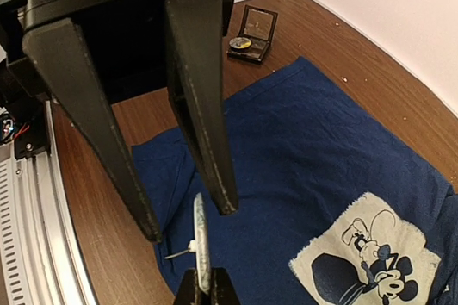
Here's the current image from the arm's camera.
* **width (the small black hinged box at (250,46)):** 3 inches
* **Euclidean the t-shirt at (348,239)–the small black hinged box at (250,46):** 16 inches
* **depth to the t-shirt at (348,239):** 13 inches
